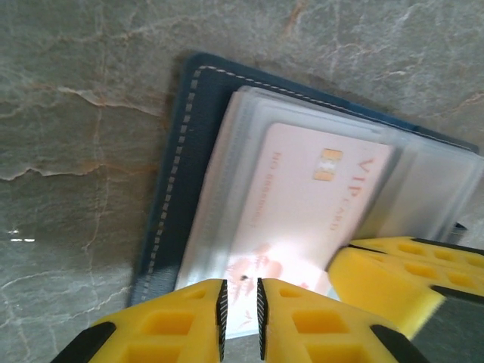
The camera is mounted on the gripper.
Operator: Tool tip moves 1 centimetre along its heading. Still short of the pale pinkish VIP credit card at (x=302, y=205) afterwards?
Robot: yep
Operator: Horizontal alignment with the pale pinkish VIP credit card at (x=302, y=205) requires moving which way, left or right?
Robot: right
